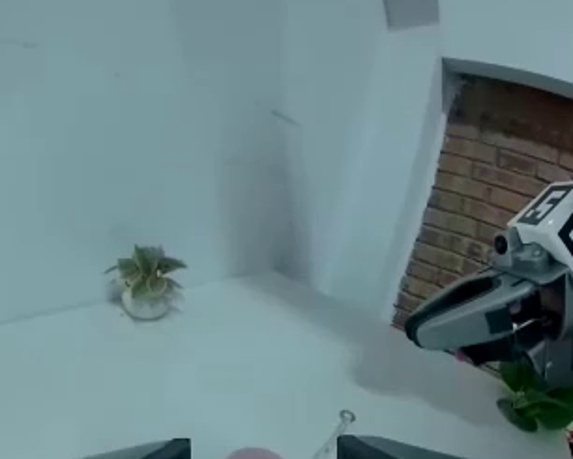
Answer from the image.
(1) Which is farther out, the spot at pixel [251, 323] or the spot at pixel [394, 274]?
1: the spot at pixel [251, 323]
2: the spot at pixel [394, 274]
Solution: 2
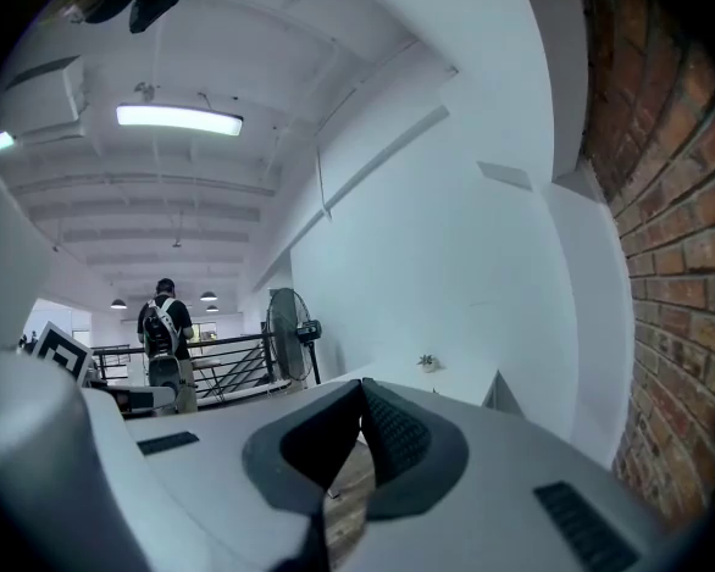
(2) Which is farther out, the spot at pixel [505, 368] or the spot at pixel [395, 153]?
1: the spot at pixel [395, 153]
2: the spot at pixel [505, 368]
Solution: 1
